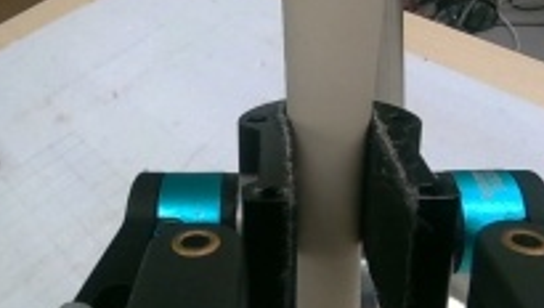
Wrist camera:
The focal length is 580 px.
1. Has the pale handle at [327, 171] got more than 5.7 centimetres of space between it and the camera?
yep
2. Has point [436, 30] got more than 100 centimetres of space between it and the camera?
nope
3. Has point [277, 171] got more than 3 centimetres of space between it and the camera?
yep
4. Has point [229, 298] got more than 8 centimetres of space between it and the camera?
nope
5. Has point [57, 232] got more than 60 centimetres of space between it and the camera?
nope
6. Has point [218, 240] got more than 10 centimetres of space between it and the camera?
nope
